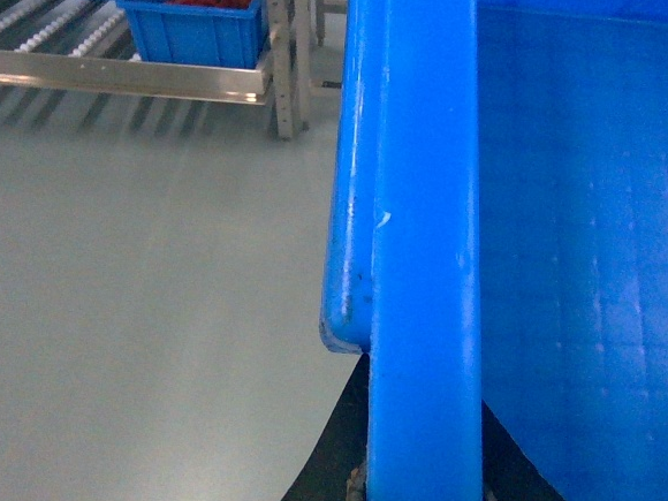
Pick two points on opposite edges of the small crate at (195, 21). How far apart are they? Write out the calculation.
Physical size ≈ 34.2 cm
Edges: (128, 16), (266, 27)
Size in pixels = √((266 − 128)² + (27 − 16)²) = 138 px
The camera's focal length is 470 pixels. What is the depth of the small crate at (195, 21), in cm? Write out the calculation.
Depth = focal length × physical size ÷ size in pixels = 470 × 34.2 ÷ 138 = 116.5 cm
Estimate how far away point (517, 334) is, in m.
0.225
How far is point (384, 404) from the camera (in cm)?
6.4
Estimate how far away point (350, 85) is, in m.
0.078
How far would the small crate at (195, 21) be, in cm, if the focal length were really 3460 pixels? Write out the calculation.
Depth = focal length × physical size ÷ size in pixels = 3460 × 34.2 ÷ 138 = 857.5 cm
